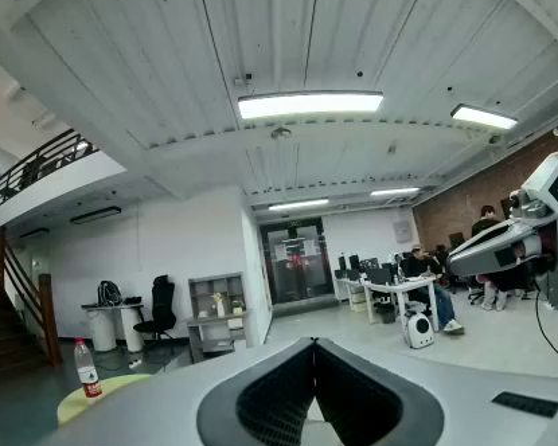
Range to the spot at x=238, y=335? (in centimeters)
263.4
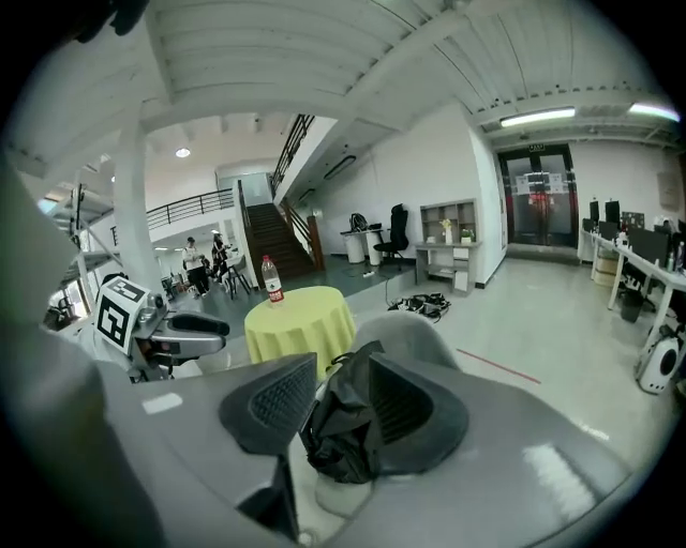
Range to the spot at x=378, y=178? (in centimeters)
303.8
